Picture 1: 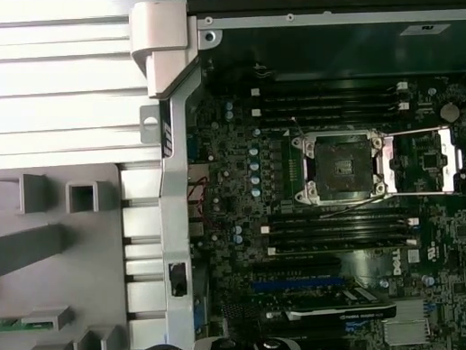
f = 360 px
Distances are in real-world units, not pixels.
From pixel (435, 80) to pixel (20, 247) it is 16.8 inches.
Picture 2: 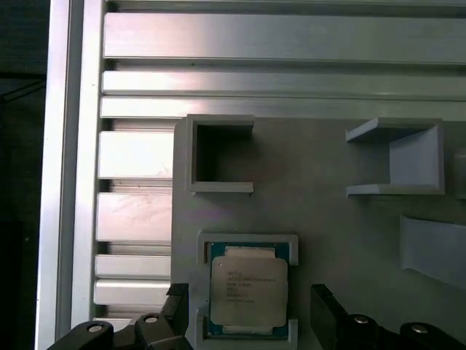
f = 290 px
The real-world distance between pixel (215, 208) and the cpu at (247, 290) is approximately 2.0 inches.
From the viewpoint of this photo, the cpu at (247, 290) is 6.3 inches away.
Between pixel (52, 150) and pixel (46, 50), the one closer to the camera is pixel (52, 150).
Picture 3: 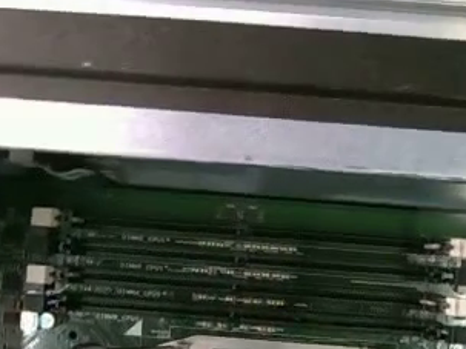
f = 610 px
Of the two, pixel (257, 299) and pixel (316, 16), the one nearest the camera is pixel (257, 299).
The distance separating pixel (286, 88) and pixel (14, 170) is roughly 6.2 inches.
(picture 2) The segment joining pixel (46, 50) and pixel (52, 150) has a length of 45.5 inches.
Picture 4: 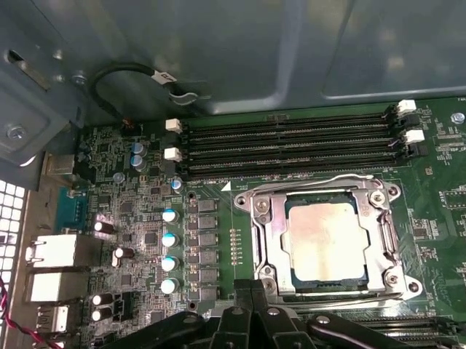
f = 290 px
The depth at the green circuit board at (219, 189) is 7.4 inches.
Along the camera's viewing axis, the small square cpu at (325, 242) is 6.5 inches out.
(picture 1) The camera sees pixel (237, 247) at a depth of 14.2 inches.
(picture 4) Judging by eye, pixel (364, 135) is 7.3 inches from the camera.
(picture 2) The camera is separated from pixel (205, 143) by 6.7 inches.
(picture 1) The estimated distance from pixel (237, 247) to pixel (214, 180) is 2.8 inches.
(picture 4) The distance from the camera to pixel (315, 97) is 7.5 inches.
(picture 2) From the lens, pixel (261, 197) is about 7.0 inches away.
